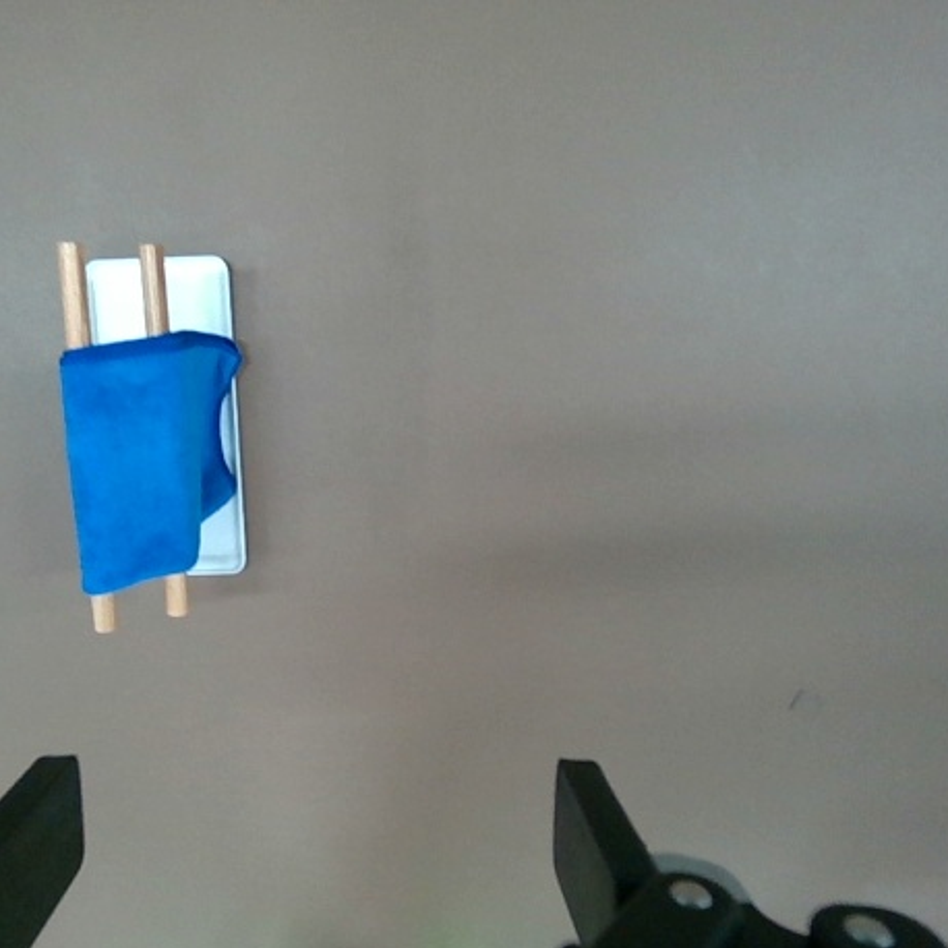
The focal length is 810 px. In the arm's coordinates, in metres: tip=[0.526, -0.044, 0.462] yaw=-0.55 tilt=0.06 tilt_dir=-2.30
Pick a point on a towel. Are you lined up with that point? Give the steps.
Towel: pixel (147, 470)
Where the gripper would land: (362, 495)
Offset right in the image ≈ -0.133 m
Offset up in the image ≈ 0.035 m
Image right, in the arm's axes = (cos(yaw), sin(yaw)) = (cos(-0.55), sin(-0.55)) = (0.853, -0.523)
Image up, in the arm's axes = (-sin(yaw), cos(yaw)) = (0.523, 0.853)
Move = offset right · image right + offset up · image up = -0.133 · (0.853, -0.523) + 0.035 · (0.523, 0.853) = (-0.095, 0.099) m
New position = tip + move = (0.526, -0.044) + (-0.095, 0.099) = (0.431, 0.055) m
Distance to move = √((-0.095)² + 0.099²) = 0.137 m
Lined up (within 0.02 m)? 0.137 ≥ 0.02, so no
